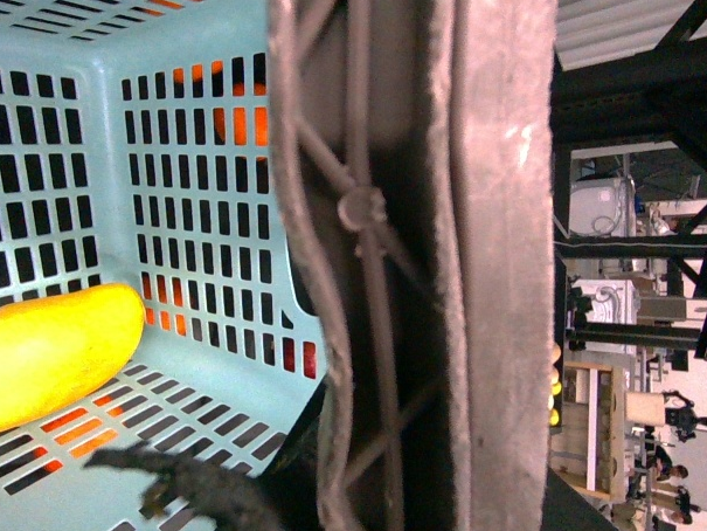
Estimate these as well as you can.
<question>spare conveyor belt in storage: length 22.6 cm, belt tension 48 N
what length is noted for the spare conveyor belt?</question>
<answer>22.6 cm</answer>
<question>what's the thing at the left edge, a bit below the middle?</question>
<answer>It's a smooth, rounded yellow object that looks like a mango, resting in the basket.</answer>
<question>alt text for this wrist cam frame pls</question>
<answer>A gripper's soft ribbed finger reaches into a pale blue slotted basket in a cluttered workshop-like room.</answer>
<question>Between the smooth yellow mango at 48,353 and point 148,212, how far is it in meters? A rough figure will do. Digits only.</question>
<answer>0.11</answer>
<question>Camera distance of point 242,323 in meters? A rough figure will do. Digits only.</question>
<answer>0.30</answer>
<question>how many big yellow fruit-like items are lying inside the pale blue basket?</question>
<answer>Just one</answer>
